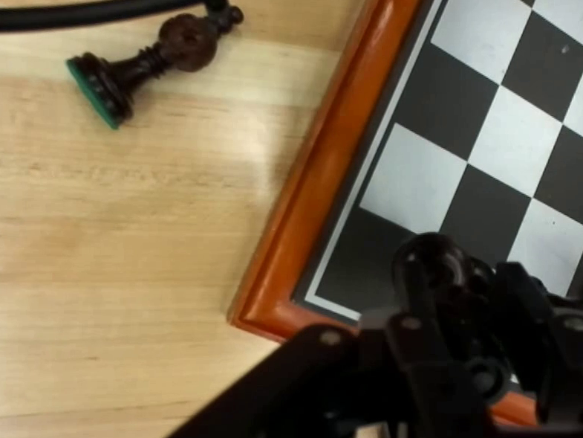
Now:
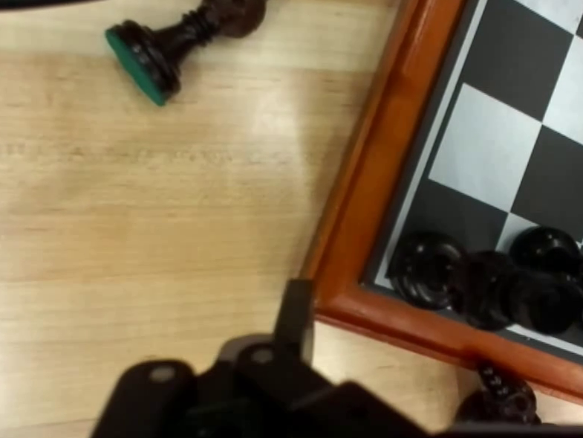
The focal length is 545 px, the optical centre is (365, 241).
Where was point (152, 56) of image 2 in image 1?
[106, 86]
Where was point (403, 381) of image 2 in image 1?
hidden
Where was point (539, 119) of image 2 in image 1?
[465, 158]
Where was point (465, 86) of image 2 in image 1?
[396, 126]
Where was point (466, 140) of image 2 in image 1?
[395, 174]
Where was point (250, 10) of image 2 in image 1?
[202, 48]
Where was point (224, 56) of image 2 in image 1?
[177, 87]
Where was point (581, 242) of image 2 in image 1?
hidden
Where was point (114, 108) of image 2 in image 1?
[72, 129]
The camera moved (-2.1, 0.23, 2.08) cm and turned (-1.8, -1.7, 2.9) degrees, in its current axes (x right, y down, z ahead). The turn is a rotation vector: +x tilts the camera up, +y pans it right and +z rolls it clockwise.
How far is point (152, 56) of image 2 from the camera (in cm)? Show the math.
Match in image 1: (106, 86)
Lens distortion: small
Corrected for the turn = (106, 86) rotated by (1.8, 1.7, -2.9) degrees = (115, 82)
Shift in x = 115 − 152 = -37 px
Pixels from centre = 115 − 365 = -250 px
Depth = (focal length × move right − pixels from centre × move ahead) ÷ shift = (545 × (-2.1) − (-250) × 2.08) ÷ (-37) = (-1144.5 − (-520)) ÷ (-37) = -624.5 ÷ (-37) = 16.9 cm
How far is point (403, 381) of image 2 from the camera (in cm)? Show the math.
Match in image 1: hidden, so can't triangulate
Depth by eye ≈ 23.7 cm
